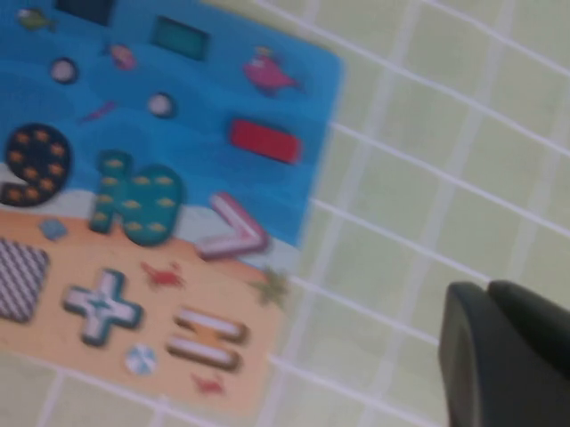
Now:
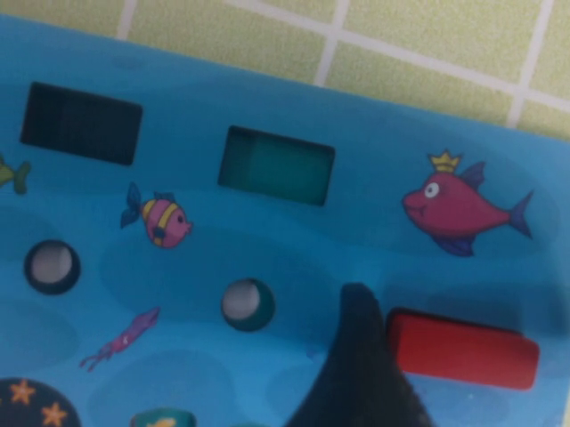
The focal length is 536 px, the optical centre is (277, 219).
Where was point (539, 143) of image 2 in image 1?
[310, 48]
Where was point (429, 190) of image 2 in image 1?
[255, 63]
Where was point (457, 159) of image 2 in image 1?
[270, 49]
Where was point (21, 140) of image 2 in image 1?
[55, 7]
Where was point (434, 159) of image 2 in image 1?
[258, 48]
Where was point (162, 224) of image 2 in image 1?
[120, 58]
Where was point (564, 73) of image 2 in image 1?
[326, 17]
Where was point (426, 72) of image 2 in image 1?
[261, 7]
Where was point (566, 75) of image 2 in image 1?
[328, 18]
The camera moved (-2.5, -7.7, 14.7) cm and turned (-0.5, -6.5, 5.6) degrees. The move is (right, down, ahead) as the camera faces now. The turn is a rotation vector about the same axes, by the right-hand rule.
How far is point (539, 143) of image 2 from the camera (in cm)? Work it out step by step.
In image 1: (310, 48)
Lens distortion: small
Without the rotation = (310, 48) rotated by (0.5, 6.5, -5.6) degrees = (354, 35)
Disparity in x = 354 − 539 = -185 px
Pixels from centre = 354 − 277 = 77 px
Depth = (focal length × move right − pixels from centre × move ahead) / disparity = (536 × (-2.5) − 77 × 14.7) / (-185) = (-1340 − 1131.9) / (-185) = -2471.9 / (-185) = 13.4 cm
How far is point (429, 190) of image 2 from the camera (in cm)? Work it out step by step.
In image 1: (255, 63)
Lens distortion: small
Without the rotation = (255, 63) rotated by (0.5, 6.5, -5.6) degrees = (300, 58)
Disparity in y = 58 − 190 = -132 px
Pixels from centre = 58 − 219 = -161 px
Depth = (focal length × move down − pixels from centre × move ahead) / disparity = (536 × (-7.7) − (-161) × 14.7) / (-132) = (-4127.2 − (-2366.7)) / (-132) = -1760.5 / (-132) = 13.3 cm
